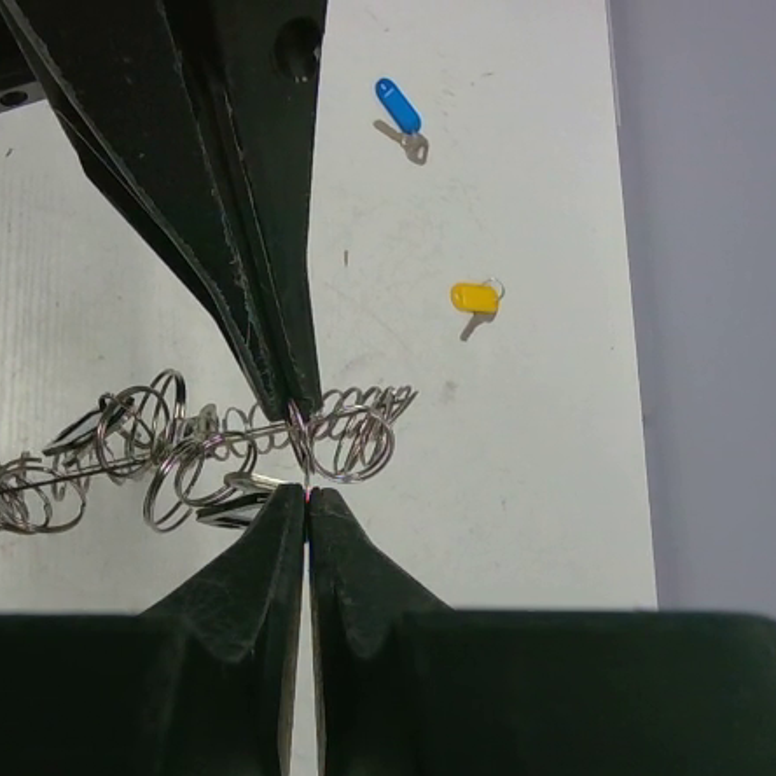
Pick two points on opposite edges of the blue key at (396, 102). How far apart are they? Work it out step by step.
Actual size ≈ 4.8 cm
Endpoints: (380, 79), (416, 132)
Size in pixels = √((416 − 380)² + (132 − 79)²) = 64 px
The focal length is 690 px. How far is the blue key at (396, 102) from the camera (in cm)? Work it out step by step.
Distance from the camera = focal length × actual size ÷ size in pixels = 690 × 4.8 ÷ 64 = 51.8 cm
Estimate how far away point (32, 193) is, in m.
0.37
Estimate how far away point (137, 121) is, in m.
0.10
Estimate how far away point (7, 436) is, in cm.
34.9
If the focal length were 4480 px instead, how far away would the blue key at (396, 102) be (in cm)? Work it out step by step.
Distance from the camera = focal length × actual size ÷ size in pixels = 4480 × 4.8 ÷ 64 = 336.0 cm
